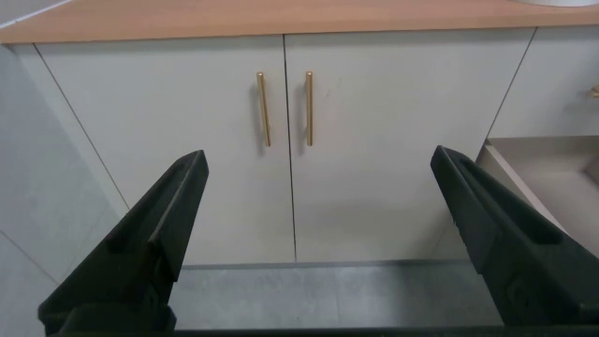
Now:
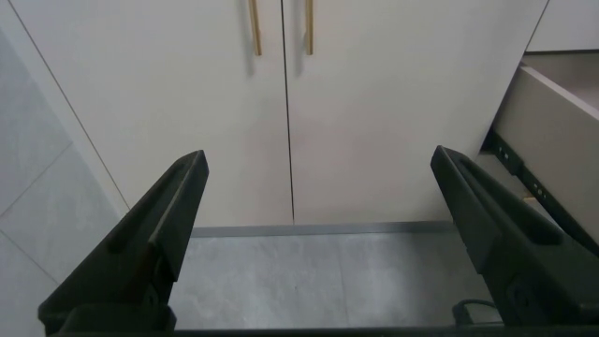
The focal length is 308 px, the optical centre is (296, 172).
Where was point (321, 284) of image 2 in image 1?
[320, 314]
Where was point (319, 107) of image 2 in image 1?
[318, 176]
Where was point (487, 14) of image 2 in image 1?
[454, 113]
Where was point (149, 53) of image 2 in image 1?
[177, 140]
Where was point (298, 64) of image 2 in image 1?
[300, 147]
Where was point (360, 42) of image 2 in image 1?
[351, 132]
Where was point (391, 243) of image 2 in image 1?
[382, 275]
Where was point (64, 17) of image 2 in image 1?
[110, 116]
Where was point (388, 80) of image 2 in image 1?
[375, 158]
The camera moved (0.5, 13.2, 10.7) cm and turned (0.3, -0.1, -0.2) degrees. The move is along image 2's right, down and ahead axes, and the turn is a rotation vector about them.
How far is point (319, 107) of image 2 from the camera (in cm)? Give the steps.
Same point in image 1: (318, 176)
Lens distortion: small
With the camera's turn undone = (318, 176) rotated by (-0.3, 0.1, 0.2) degrees = (319, 178)
Shift in y = 178 − 107 = 71 px
Pixels from centre = 178 − 172 = 6 px
Depth = (focal length × move down − pixels from centre × move ahead) ÷ shift = (308 × 13.2 − 6 × 10.7) ÷ 71 = (4065.6 − 64.2) ÷ 71 = 4001.4 ÷ 71 = 56.4 cm
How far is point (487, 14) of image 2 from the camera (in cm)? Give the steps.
Same point in image 1: (454, 113)
Lens distortion: small
With the camera's turn undone = (454, 113) rotated by (-0.3, 0.1, 0.2) degrees = (455, 115)
Shift in y = 115 − 14 = 101 px
Pixels from centre = 115 − 172 = -57 px
Depth = (focal length × move down − pixels from centre × move ahead) ÷ shift = (308 × 13.2 − (-57) × 10.7) ÷ 101 = (4065.6 − (-609.9)) ÷ 101 = 4675.5 ÷ 101 = 46.3 cm
